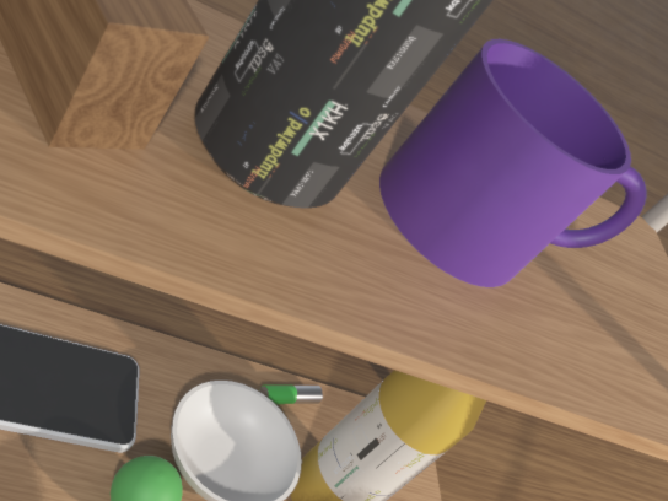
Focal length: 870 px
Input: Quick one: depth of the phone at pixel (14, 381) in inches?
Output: 21.4
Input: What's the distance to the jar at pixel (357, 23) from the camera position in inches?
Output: 12.3
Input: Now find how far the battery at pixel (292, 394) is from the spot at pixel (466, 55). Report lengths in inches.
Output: 32.5
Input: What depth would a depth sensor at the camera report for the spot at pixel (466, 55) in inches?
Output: 52.6
